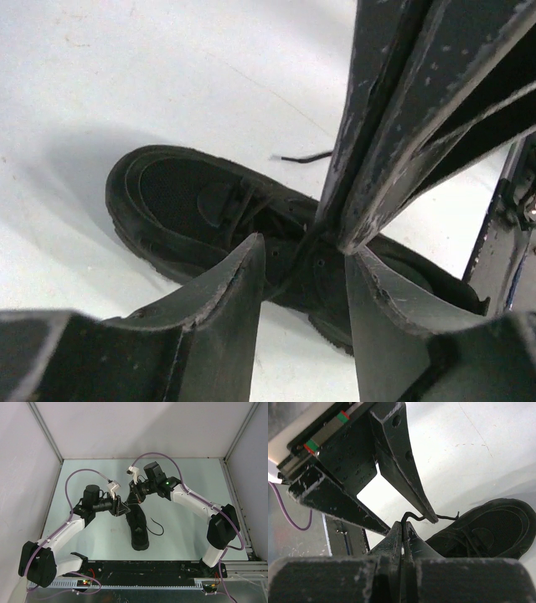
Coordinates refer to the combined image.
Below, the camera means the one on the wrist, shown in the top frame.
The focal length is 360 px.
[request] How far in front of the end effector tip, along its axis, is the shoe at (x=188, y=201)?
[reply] Something like 6.7 centimeters.
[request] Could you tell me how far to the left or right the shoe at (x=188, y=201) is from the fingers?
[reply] Best guess: 7.4 centimeters left.
